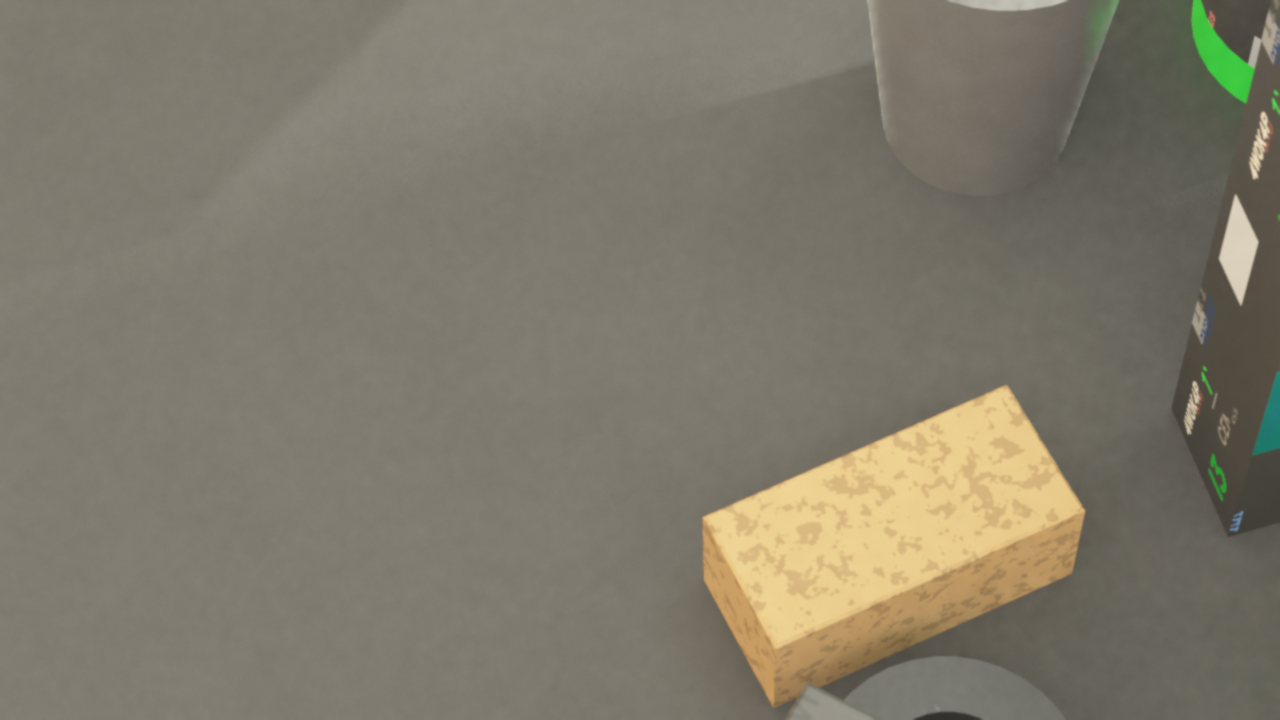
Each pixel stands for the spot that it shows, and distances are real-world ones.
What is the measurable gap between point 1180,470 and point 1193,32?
0.124 metres

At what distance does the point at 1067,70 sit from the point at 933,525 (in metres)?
0.112

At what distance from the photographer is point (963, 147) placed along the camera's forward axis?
74.8 cm

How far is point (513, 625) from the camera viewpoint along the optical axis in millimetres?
715

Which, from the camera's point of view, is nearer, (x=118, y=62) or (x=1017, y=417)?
(x=1017, y=417)

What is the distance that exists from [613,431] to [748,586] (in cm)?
7.1

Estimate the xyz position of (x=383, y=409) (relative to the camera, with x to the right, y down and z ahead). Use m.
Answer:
(-0.060, 0.012, 0.744)

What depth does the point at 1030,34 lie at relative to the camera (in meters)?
0.699

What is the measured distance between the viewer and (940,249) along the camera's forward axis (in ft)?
2.501

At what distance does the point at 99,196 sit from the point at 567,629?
0.541 feet

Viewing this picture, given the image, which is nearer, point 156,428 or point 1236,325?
point 1236,325

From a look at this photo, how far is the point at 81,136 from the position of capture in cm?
78.5

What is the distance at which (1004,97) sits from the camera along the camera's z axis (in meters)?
0.725

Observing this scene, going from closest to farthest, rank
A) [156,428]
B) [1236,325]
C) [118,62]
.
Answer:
[1236,325], [156,428], [118,62]

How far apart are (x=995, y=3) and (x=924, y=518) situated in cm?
11.3

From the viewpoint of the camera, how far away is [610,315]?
755mm

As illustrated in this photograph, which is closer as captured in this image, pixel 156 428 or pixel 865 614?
pixel 865 614

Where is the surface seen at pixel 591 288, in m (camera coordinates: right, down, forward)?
(-0.012, -0.017, 0.759)

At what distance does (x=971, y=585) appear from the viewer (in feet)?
2.285

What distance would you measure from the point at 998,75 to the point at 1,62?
254 millimetres

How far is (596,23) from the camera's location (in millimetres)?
798

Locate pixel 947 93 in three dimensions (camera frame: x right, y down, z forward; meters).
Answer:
(0.070, -0.061, 0.727)

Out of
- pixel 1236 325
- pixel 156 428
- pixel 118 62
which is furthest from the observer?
pixel 118 62
